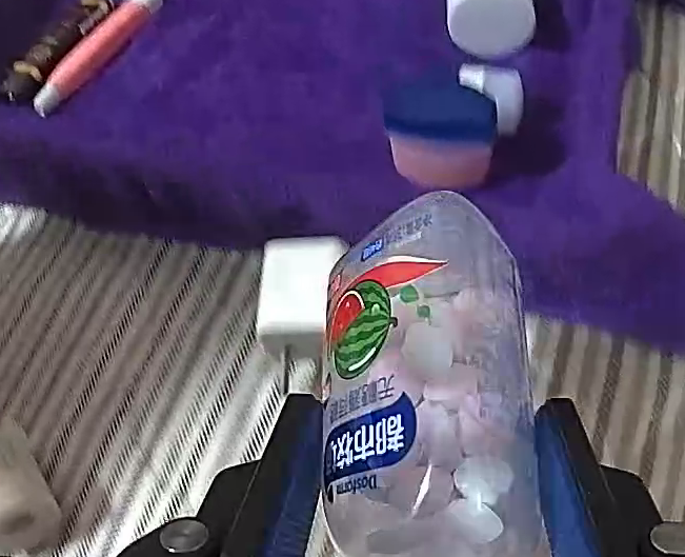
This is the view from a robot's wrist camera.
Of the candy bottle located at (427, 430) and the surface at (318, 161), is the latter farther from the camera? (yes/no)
Yes
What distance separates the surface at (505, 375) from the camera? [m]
0.10 m
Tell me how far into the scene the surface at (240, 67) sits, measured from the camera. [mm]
273 mm
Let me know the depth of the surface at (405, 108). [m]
0.20 m
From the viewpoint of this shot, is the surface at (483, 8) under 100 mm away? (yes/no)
No
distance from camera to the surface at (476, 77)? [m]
0.22 m
